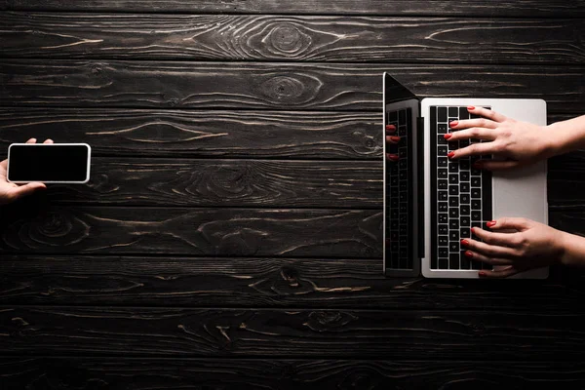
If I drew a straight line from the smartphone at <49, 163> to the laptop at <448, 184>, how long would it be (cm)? ~69.5 centimetres
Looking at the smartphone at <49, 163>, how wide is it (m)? ~0.068 metres
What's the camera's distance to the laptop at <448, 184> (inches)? ~50.1 inches
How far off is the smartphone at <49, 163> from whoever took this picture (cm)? ~127.0 centimetres
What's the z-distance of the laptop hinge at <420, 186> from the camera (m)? ~1.273 metres
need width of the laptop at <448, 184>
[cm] ~30.8 centimetres
